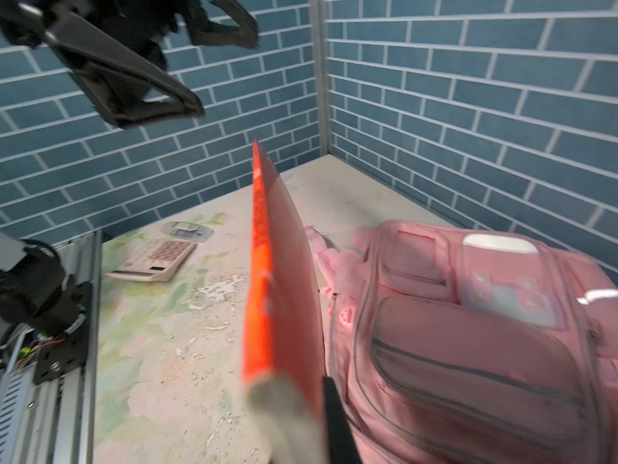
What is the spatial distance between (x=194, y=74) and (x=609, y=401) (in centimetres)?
90.6

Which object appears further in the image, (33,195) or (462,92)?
(33,195)

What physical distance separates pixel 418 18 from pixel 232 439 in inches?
28.87

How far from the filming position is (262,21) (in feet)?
2.289

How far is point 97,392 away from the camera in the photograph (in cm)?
39.0

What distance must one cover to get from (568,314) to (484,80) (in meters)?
0.370

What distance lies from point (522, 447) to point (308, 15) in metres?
0.932

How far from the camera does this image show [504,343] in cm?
32.2

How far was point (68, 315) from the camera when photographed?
1.479 ft

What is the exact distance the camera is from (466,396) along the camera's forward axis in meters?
0.267

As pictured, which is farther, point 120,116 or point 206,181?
point 206,181

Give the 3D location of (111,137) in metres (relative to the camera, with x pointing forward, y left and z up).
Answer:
(0.641, 0.476, 0.211)

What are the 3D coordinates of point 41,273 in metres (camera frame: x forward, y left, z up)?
(0.398, 0.408, -0.059)

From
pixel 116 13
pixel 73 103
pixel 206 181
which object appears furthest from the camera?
pixel 206 181

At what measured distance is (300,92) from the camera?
0.835m

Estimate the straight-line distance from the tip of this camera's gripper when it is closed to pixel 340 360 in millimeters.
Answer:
257

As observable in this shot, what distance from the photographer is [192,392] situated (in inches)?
14.64

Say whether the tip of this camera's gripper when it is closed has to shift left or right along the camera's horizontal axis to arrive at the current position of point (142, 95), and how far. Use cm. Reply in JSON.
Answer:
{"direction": "left", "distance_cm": 11.0}

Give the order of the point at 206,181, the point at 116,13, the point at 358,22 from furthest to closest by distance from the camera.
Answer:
1. the point at 206,181
2. the point at 358,22
3. the point at 116,13

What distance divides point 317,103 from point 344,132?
0.131 m

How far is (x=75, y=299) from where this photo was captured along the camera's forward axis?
1.695 ft

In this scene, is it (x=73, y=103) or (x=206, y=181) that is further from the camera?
(x=206, y=181)

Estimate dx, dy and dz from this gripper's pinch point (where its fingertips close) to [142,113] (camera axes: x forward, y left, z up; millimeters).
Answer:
(87, 112, 128)

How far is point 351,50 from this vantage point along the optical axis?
70.8 centimetres

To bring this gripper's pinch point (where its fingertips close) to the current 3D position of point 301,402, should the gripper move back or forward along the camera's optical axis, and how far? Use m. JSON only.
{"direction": "back", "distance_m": 0.037}

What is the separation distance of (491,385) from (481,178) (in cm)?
38.5

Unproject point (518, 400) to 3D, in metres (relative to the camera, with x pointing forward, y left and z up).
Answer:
(0.262, -0.217, -0.163)
